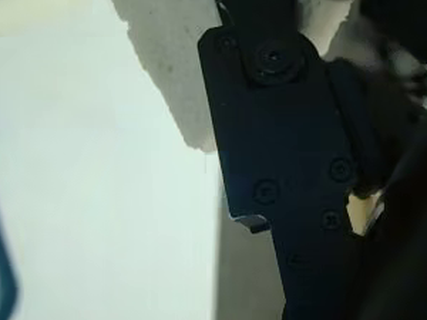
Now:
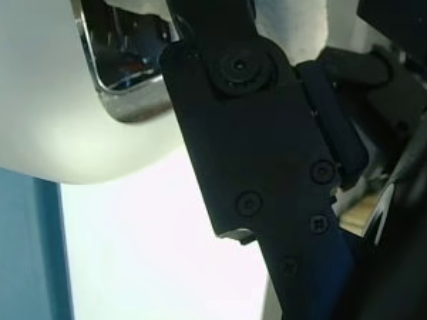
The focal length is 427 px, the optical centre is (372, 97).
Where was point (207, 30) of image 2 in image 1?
on the gripper
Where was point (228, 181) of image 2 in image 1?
on the gripper
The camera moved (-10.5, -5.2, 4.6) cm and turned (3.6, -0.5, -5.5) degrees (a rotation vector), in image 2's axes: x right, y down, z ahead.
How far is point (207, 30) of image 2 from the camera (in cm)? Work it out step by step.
In image 1: it moves with the camera, so can't triangulate
Depth ≈ 8.1 cm
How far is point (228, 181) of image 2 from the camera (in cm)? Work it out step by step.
In image 1: it moves with the camera, so can't triangulate
Depth ≈ 7.3 cm
